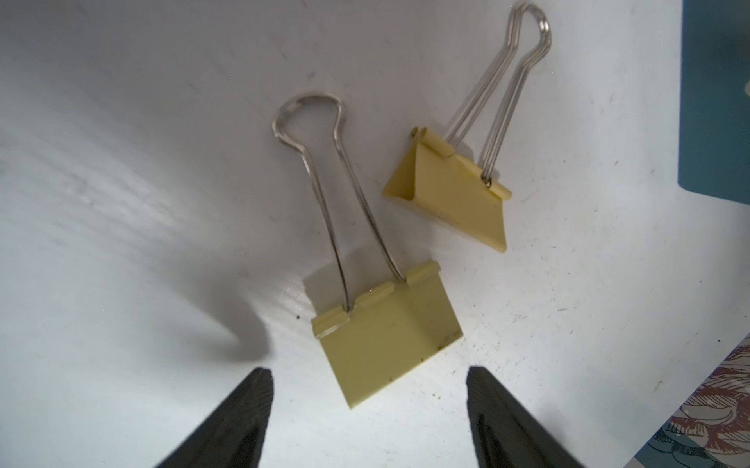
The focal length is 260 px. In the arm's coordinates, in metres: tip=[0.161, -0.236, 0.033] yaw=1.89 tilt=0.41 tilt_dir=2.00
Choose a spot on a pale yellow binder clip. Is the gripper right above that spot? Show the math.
Pale yellow binder clip: pixel (389, 336)
Spot straight below the gripper: (370, 377)
Gap right in the picture ≈ 0.009 m
Gap up in the picture ≈ 0.012 m
Picture right, in the arm's axes = (cos(yaw), sin(yaw)) = (cos(1.89), sin(1.89)) = (-0.314, 0.949)
Picture up, in the arm's axes = (-sin(yaw), cos(yaw)) = (-0.949, -0.314)
Move = gap right * picture right + gap up * picture up = 0.009 * (-0.314, 0.949) + 0.012 * (-0.949, -0.314) = (-0.014, 0.005) m
New position = tip + move = (0.161, -0.236) + (-0.014, 0.005) = (0.147, -0.231) m
Distance to move = sqrt((-0.014)^2 + 0.005^2) = 0.015 m
Lined up (within 0.02 m)? 0.015 < 0.02, so yes
